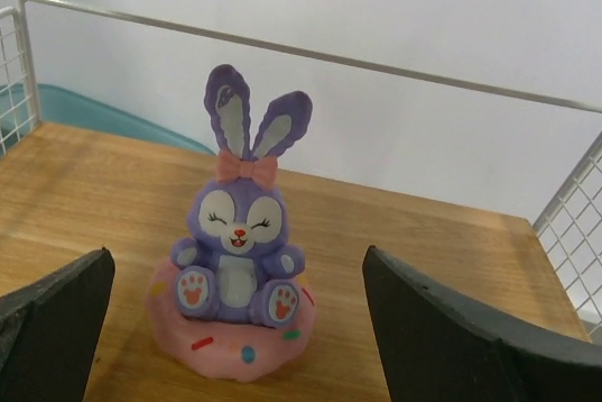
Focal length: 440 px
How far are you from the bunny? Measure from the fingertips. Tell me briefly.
Estimated at 0.009 m.
